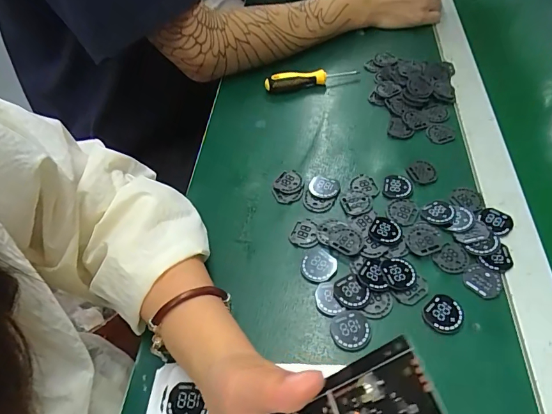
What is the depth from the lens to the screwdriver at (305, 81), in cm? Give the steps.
Edges: (263, 84), (359, 71)
Real size across the line of sight ≈ 12.4 cm
Size in pixels = √((359 − 263)² + (84 − 71)²) = 97 px
Focal length ≈ 400 px
Distance from the camera = focal length × real size / size in pixels = 400 × 12.4 / 97 = 51.1 cm
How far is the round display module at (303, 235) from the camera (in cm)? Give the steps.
Edges: (288, 237), (317, 237)
Real size across the line of sight ≈ 2.7 cm
Size in pixels = 317 − 288 = 29 px
Distance from the camera = focal length × real size / size in pixels = 400 × 2.7 / 29 = 37.2 cm
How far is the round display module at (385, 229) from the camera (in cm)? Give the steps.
Edges: (368, 232), (402, 232)
Real size across the line of sight ≈ 3.2 cm
Size in pixels = 402 − 368 = 34 px
Distance from the camera = focal length × real size / size in pixels = 400 × 3.2 / 34 = 37.6 cm
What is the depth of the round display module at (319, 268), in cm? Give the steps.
Edges: (301, 265), (337, 265)
Real size across the line of sight ≈ 3.2 cm
Size in pixels = 337 − 301 = 36 px
Distance from the camera = focal length × real size / size in pixels = 400 × 3.2 / 36 = 35.6 cm
